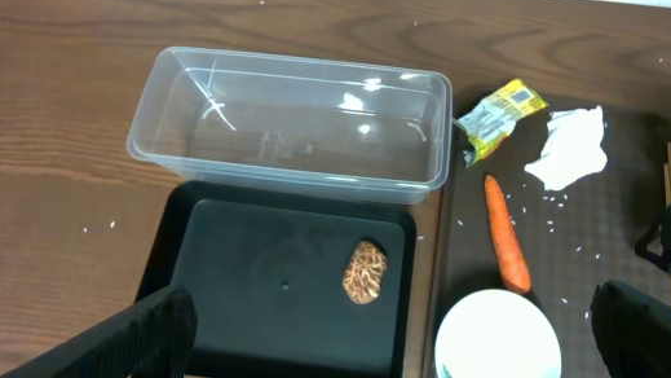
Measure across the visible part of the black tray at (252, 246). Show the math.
True size ≈ 27.7 cm
Opposite edges: (145, 271), (407, 306)
Size in the image = √((407 - 145)² + (306 - 271)²) = 264 px
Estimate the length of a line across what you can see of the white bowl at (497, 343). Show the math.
True size ≈ 11.4 cm
Opposite edges: (437, 339), (556, 339)
Size in the image = 556 - 437 = 119 px
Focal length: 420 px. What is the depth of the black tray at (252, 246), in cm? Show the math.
Distance from the camera = focal length · true size / size in the image = 420 · 27.7 / 264 = 44.1 cm
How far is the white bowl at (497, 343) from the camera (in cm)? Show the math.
Distance from the camera = focal length · true size / size in the image = 420 · 11.4 / 119 = 40.2 cm
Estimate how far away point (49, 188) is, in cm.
49.1
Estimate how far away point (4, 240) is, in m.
0.47
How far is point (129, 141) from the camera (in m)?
0.41
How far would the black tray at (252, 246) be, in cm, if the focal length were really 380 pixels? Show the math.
Distance from the camera = focal length · true size / size in the image = 380 · 27.7 / 264 = 39.9 cm
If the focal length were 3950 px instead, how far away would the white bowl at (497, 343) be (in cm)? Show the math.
Distance from the camera = focal length · true size / size in the image = 3950 · 11.4 / 119 = 378.4 cm
